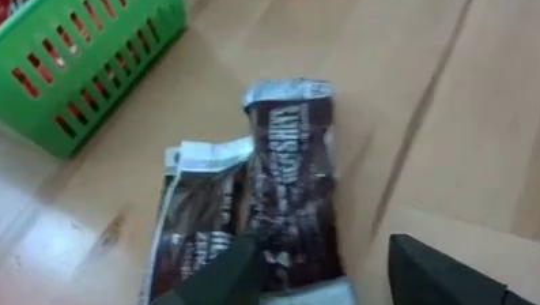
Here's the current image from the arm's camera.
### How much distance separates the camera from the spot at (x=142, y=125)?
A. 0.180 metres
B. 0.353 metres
A

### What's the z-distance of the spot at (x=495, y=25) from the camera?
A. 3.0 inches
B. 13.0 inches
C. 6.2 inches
C

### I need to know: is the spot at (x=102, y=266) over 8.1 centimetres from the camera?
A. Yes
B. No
A

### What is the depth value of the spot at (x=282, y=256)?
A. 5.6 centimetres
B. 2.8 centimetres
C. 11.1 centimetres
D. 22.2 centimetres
C

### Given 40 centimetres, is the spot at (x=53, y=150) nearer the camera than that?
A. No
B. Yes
B

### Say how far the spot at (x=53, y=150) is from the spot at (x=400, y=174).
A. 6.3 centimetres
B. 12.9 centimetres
B

